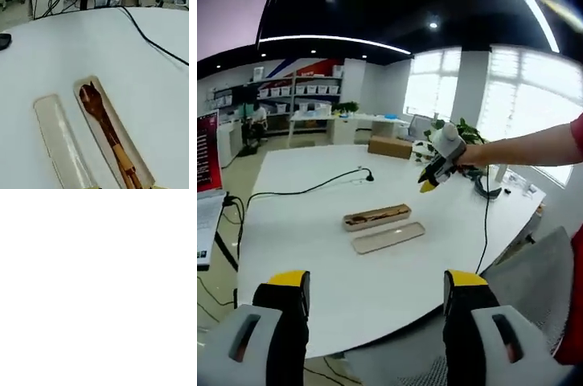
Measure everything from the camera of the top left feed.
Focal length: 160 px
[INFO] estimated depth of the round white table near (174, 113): 12.6 inches
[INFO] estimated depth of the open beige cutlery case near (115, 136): 10.5 inches
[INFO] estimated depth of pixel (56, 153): 10.3 inches
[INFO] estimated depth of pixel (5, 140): 10.6 inches
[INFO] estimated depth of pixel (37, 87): 13.4 inches
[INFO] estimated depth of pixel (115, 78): 14.3 inches
